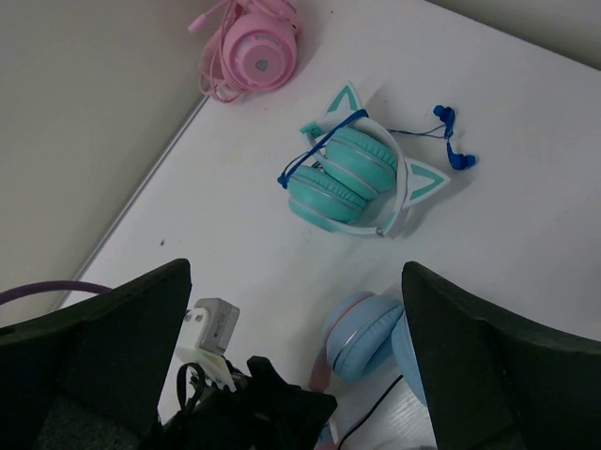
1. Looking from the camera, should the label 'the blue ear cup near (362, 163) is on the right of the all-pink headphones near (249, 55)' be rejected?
no
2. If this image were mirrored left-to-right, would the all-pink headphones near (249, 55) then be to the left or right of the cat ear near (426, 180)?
right
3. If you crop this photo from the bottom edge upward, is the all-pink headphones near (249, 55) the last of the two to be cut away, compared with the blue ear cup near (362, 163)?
yes
